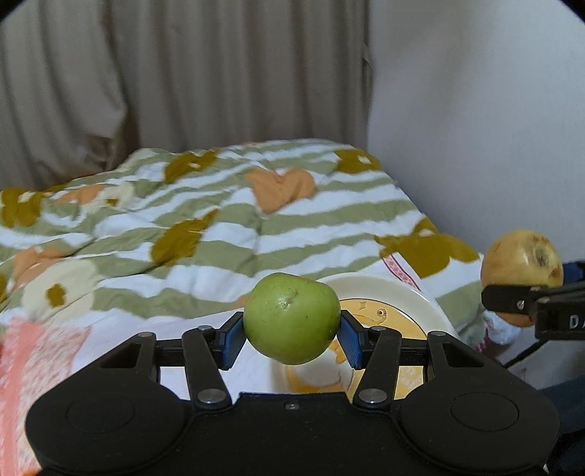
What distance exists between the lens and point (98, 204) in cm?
74.0

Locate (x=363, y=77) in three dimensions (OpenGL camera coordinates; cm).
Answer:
(32.3, 80.2, -101.7)

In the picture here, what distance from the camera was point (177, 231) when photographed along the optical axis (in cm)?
67.1

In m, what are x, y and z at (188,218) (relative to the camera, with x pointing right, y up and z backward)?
(-0.295, 0.104, -0.733)

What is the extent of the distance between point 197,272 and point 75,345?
298mm

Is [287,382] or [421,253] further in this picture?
[421,253]

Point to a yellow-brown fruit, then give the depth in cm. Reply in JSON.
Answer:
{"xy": [521, 258], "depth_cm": 13.1}

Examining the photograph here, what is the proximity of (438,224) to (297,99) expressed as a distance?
853 millimetres

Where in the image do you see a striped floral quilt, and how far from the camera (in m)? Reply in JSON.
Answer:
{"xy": [227, 227], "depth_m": 0.642}

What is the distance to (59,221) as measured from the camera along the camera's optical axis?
0.665 metres

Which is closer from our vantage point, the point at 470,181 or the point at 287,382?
the point at 287,382

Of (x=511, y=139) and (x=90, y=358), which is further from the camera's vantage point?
(x=511, y=139)

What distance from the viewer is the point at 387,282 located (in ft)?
0.995

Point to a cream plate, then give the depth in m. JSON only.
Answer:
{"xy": [421, 304], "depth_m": 0.285}

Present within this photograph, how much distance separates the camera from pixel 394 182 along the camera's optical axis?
84.6 centimetres

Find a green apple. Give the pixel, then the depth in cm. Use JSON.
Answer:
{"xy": [291, 318], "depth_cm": 12.1}

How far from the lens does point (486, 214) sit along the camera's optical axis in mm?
653

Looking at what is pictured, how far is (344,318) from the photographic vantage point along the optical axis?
0.443 feet

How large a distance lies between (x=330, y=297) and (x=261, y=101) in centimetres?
123.7

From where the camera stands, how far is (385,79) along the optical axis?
0.924m

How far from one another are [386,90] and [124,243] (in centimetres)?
111.9
